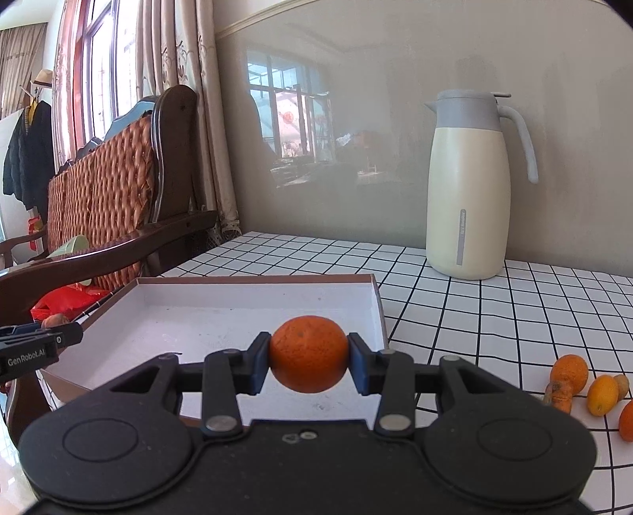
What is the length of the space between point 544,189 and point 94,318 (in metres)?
0.71

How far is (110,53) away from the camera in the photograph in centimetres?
96.6

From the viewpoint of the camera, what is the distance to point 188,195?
2.208ft

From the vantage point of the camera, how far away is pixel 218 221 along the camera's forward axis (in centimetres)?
74.3

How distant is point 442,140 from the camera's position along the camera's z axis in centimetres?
35.2

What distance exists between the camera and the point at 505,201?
1.132 ft

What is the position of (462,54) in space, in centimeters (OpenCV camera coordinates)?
(26.7, -37.7, 36.5)

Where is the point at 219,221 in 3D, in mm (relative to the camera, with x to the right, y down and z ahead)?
(-238, -127, 743)

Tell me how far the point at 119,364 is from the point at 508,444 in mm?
351

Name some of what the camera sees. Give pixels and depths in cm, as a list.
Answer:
- orange [309, 353]: 11.1 cm

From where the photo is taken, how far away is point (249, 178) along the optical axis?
70.4cm

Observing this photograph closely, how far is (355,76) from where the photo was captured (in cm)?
48.4

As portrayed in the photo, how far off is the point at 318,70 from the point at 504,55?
1.224 feet

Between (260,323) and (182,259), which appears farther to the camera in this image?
(182,259)

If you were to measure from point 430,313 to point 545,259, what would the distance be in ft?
1.02

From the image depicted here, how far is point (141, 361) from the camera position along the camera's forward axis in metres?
0.28

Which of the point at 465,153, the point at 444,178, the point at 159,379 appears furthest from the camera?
the point at 444,178
